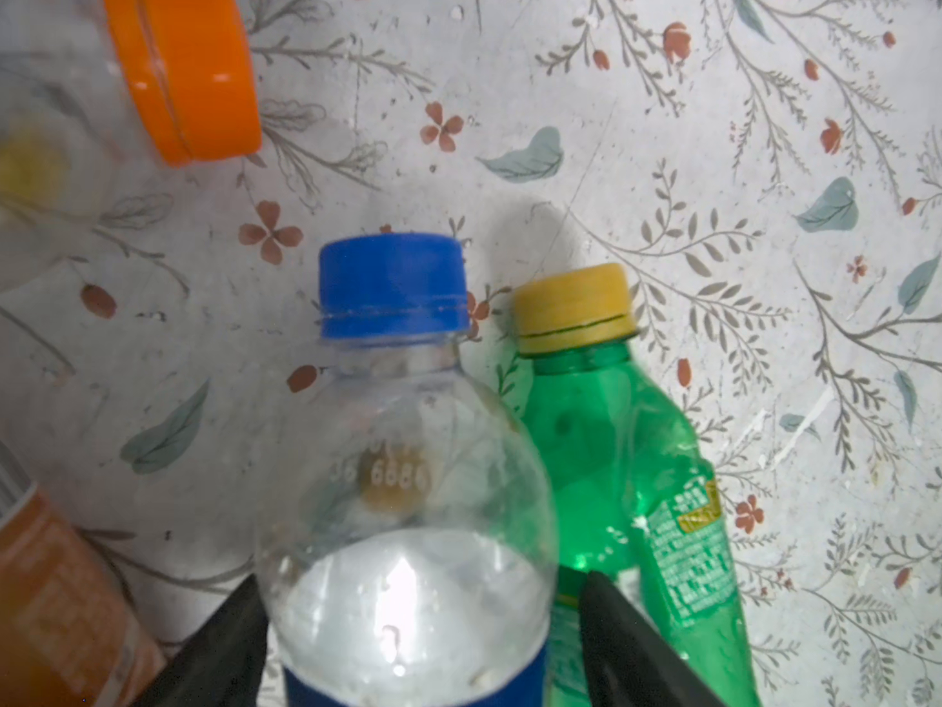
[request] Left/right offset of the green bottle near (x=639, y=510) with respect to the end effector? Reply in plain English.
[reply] The side offset from the fingertips to the green bottle near (x=639, y=510) works out to 51 mm to the right.
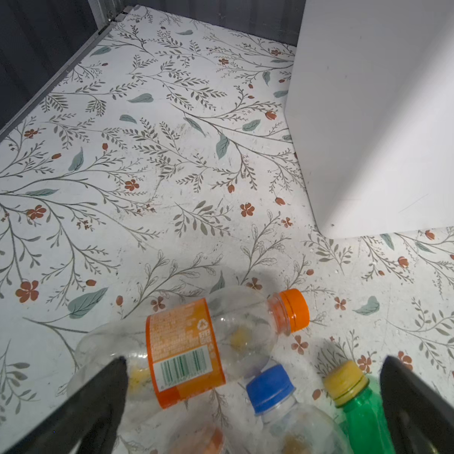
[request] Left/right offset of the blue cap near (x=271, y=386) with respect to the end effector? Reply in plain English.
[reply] The side offset from the fingertips to the blue cap near (x=271, y=386) works out to 13 mm to the right.
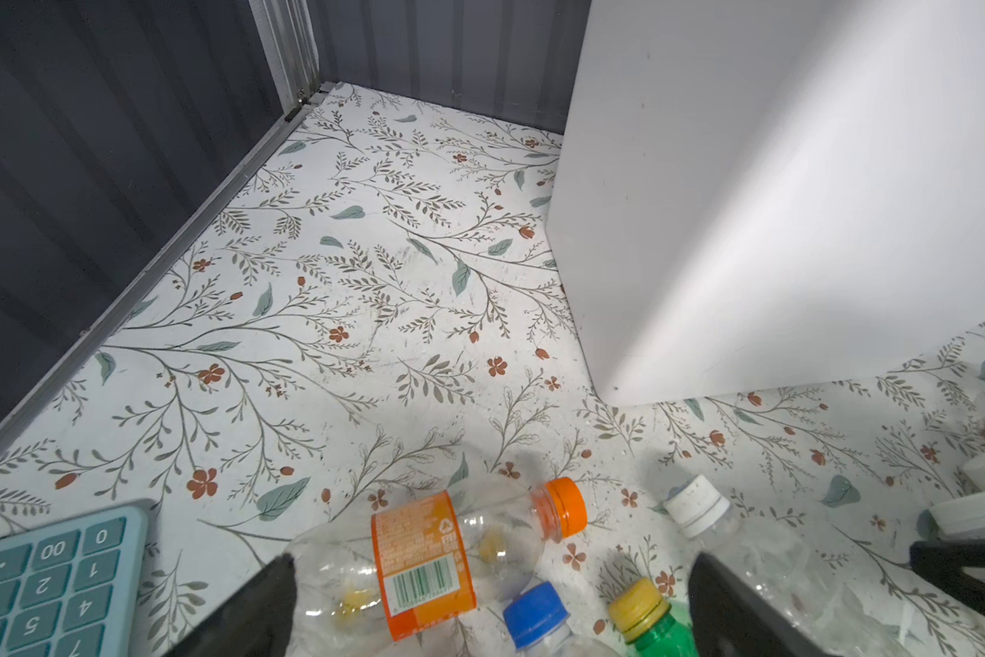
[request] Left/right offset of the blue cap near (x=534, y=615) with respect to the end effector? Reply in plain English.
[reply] The side offset from the fingertips to the blue cap near (x=534, y=615) works out to 23 mm to the right.
